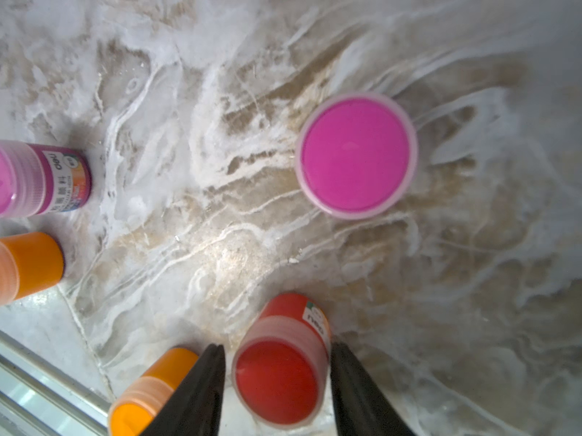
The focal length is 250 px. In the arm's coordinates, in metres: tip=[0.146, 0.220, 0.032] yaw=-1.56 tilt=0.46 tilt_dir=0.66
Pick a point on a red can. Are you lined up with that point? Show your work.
Red can: at (277, 386)
Going straight down, the gripper lands at: (279, 356)
Gap right in the image ≈ 0.003 m
Gap up in the image ≈ -0.001 m
Image right, in the arm's axes = (cos(yaw), sin(yaw)) = (cos(-1.56), sin(-1.56)) = (0.011, -1.000)
Image up, in the arm's axes = (-sin(yaw), cos(yaw)) = (1.000, 0.011)
Move = gap right · image right + gap up · image up = 0.003 · (0.011, -1.000) + (-0.001) · (1.000, 0.011) = (-0.001, -0.003) m
Target = tip + move = (0.146, 0.220) + (-0.001, -0.003) = (0.145, 0.217) m
Distance to move = √((-0.001)² + (-0.003)²) = 0.003 m
Lined up (within 0.02 m)? 0.003 < 0.02, so yes
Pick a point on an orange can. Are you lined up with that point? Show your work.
Orange can: at (148, 392)
Going straight down, the gripper lands at: (279, 356)
Gap right in the image ≈ -0.057 m
Gap up in the image ≈ -0.022 m
Image right, in the arm's axes = (cos(yaw), sin(yaw)) = (cos(-1.56), sin(-1.56)) = (0.011, -1.000)
Image up, in the arm's axes = (-sin(yaw), cos(yaw)) = (1.000, 0.011)
Move = gap right · image right + gap up · image up = -0.057 · (0.011, -1.000) + (-0.022) · (1.000, 0.011) = (-0.023, 0.057) m
Target = tip + move = (0.146, 0.220) + (-0.023, 0.057) = (0.123, 0.277) m
Distance to move = √((-0.023)² + 0.057²) = 0.061 m
Lined up (within 0.02 m)? 0.061 ≥ 0.02, so no
